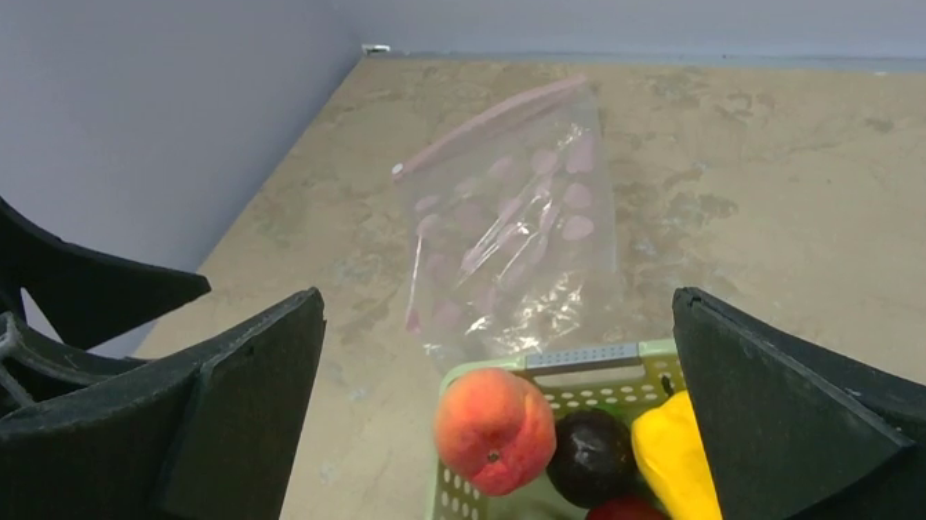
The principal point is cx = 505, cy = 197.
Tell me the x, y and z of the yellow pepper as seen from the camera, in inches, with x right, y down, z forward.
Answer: (4.0, 5.9, 14.6)
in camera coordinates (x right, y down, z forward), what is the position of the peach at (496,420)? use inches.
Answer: (-0.2, 5.4, 14.4)
